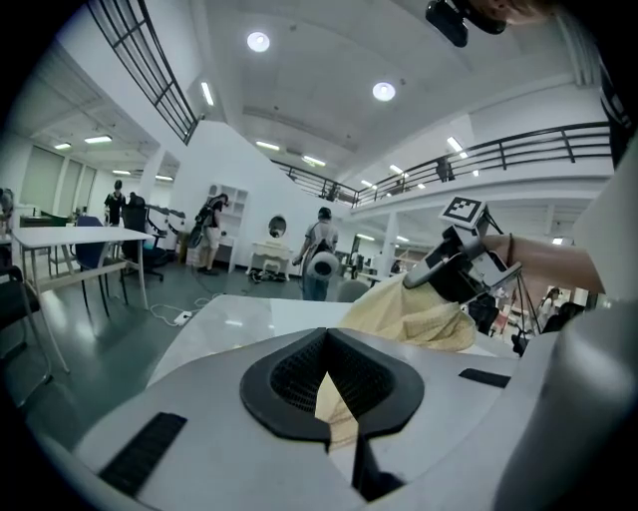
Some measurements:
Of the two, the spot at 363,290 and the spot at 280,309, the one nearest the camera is the spot at 280,309.
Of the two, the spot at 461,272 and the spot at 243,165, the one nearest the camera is the spot at 461,272.
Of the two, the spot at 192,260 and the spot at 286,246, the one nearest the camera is the spot at 192,260.
